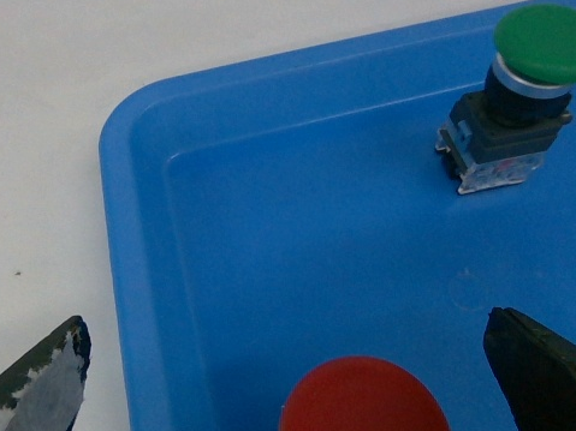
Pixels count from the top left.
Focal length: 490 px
| shift to point the gripper at the red domed plastic push-button seen at <363, 429> (metres) | 0.02 to the right; 0.02 down |
| gripper advance to level with the green button (metres) | 0.10 |
| the green button left or right of hand | right |
| the red domed plastic push-button seen at <363, 429> z distance from camera (metres) | 0.11 |
| tool-frame up/down offset to the green button (metres) | 0.04 up |
